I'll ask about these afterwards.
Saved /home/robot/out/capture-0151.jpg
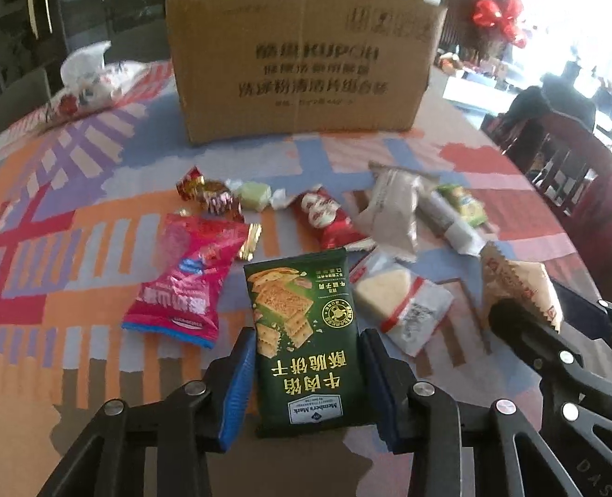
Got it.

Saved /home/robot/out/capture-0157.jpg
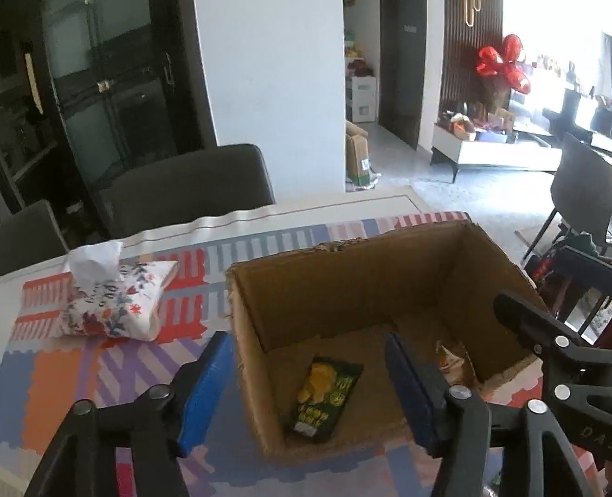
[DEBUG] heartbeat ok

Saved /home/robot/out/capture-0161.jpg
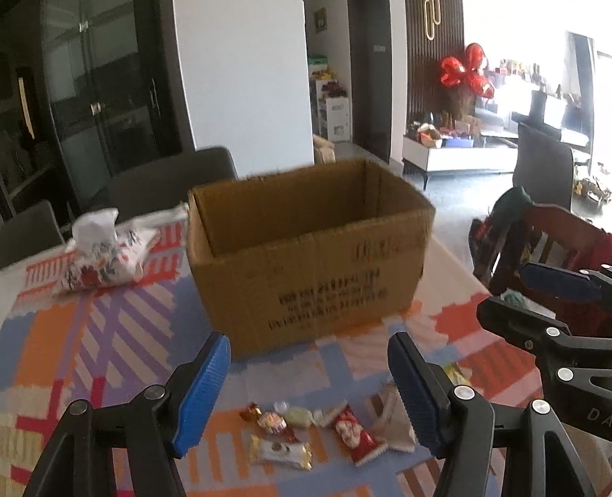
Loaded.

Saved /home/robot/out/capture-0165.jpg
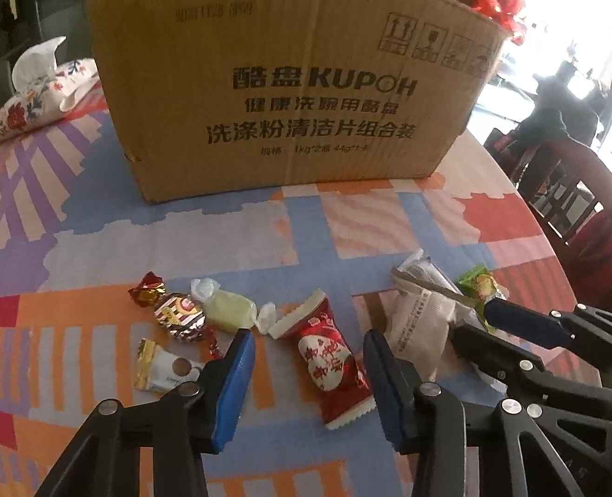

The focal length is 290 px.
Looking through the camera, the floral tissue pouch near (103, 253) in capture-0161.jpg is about sixteen inches away.
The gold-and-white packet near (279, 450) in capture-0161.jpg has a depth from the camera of eight inches.
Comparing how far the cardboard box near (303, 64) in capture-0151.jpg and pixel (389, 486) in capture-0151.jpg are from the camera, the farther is the cardboard box near (303, 64) in capture-0151.jpg.
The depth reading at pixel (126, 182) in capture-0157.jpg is twenty-one inches.
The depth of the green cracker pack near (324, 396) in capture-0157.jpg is ten inches.
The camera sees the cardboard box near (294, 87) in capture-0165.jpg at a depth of five inches.
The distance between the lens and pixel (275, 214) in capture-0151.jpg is eight inches.
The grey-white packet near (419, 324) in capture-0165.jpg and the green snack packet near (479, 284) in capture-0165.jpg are three inches apart.
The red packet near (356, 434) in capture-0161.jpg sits eight inches from the camera.
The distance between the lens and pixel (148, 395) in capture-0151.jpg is five inches.
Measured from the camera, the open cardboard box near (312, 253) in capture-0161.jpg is nine inches away.
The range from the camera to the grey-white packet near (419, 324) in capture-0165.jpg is five inches.
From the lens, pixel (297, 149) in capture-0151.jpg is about ten inches away.
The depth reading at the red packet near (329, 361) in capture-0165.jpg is five inches.
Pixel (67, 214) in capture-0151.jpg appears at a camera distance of eight inches.
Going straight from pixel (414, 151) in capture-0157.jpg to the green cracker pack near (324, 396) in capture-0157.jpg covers one hundred eight inches.
